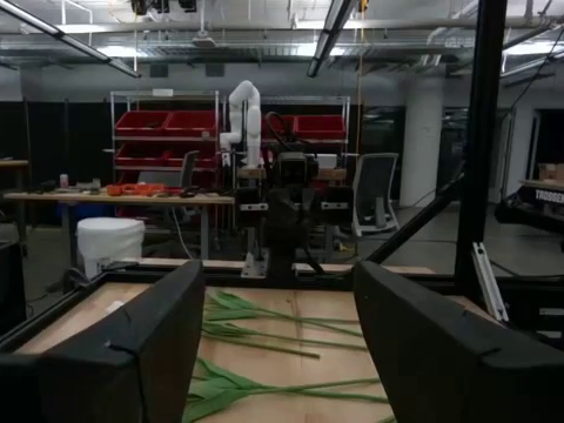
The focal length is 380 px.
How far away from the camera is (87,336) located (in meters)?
0.06

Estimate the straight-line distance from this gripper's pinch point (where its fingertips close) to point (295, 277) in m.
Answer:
0.68

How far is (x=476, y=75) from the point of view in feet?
2.40

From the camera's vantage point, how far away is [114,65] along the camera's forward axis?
4648 millimetres

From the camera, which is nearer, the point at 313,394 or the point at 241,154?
the point at 313,394

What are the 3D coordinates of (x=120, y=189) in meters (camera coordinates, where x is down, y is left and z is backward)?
(-0.175, 1.300, -2.957)

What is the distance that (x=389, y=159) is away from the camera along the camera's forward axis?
3318mm

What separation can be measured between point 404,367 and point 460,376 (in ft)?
0.06

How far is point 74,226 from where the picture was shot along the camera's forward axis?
3104 millimetres

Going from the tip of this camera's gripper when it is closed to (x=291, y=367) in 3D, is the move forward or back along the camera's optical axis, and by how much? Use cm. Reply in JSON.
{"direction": "forward", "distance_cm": 38.5}

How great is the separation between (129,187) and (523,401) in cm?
325.2

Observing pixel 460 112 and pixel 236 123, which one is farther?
pixel 460 112

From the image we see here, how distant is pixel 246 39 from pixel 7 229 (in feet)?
10.64

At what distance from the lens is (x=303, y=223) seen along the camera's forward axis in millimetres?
582

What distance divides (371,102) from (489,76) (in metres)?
4.51

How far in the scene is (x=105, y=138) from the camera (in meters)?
3.68

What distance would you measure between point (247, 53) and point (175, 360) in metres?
5.09

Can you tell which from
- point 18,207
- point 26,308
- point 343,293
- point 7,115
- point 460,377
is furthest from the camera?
point 7,115

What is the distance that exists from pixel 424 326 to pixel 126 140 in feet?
12.83

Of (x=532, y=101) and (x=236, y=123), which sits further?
(x=532, y=101)

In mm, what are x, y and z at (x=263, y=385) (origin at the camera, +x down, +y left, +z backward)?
(205, 22, -443)

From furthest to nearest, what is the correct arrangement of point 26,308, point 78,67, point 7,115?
point 78,67
point 7,115
point 26,308

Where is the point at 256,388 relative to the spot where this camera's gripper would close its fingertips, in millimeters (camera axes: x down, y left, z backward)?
(186, 31, -329)

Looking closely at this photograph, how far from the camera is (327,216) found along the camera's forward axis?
62.6 centimetres

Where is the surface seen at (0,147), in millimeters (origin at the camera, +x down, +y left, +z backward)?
(-653, 2857, -3611)

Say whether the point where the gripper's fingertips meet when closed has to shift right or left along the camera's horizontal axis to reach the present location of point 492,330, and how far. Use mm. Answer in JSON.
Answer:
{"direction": "right", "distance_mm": 36}

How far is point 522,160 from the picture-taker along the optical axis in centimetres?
501.5
